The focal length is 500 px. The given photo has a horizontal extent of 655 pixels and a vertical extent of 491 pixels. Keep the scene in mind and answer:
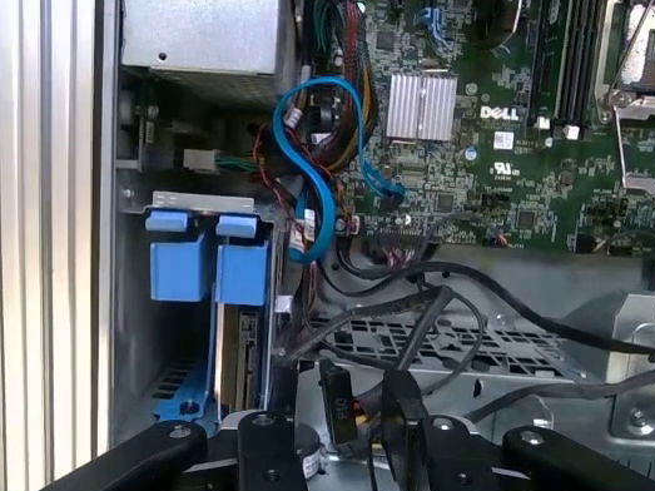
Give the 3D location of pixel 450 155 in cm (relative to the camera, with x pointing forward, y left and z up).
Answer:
(34.2, -8.4, 6.1)

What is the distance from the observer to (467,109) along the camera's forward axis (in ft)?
1.106

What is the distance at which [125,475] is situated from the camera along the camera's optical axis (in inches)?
3.54

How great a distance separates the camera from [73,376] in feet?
1.272

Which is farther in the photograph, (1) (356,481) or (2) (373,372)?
(2) (373,372)

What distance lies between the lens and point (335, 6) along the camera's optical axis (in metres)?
0.261

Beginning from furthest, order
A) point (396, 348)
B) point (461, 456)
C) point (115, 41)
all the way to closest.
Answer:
point (396, 348)
point (115, 41)
point (461, 456)

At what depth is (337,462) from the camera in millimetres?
258

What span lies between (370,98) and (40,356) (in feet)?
1.066

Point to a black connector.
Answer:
[335,395]

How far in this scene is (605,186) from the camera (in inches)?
13.76

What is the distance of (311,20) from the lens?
301mm

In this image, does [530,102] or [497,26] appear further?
[530,102]

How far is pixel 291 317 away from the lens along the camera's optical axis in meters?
0.279

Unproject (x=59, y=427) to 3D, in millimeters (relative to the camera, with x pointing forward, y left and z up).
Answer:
(395, 220, -150)

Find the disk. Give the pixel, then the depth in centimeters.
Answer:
(242, 279), 21.5 centimeters

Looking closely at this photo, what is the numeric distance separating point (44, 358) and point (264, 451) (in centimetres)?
36.0

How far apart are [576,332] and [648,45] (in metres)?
0.196

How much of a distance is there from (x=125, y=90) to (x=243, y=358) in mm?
130
